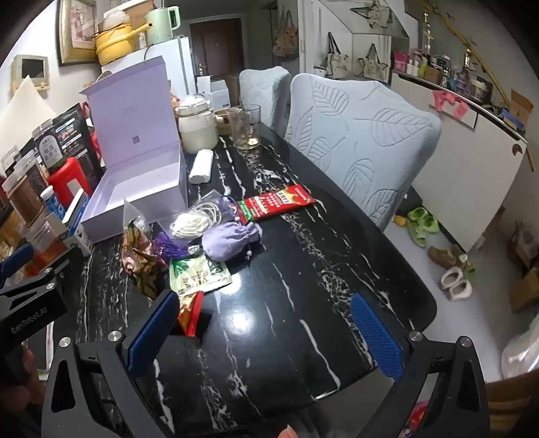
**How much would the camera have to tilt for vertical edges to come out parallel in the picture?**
44 deg

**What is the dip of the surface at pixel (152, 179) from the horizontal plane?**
2 deg

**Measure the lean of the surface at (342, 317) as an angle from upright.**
90 deg

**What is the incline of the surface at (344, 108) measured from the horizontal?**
58 deg

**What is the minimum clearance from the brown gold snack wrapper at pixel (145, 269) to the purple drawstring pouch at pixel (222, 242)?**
0.061 m

